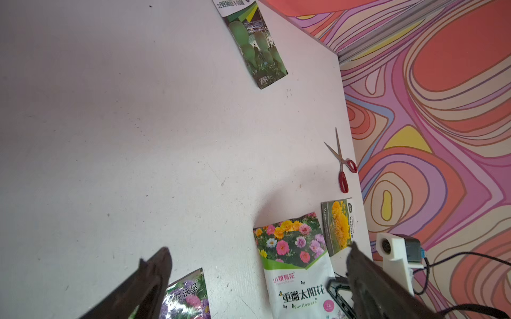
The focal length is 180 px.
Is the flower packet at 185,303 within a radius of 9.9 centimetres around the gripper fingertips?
No
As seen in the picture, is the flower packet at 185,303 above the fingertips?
No
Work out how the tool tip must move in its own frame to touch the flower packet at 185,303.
Left 8.3 centimetres, down 14.9 centimetres and forward 5.1 centimetres
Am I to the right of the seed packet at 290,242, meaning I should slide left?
No
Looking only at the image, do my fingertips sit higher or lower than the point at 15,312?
Higher
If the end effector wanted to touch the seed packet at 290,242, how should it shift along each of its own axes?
Right 5.3 centimetres, down 14.7 centimetres and forward 12.9 centimetres
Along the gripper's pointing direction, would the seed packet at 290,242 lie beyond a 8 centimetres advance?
Yes
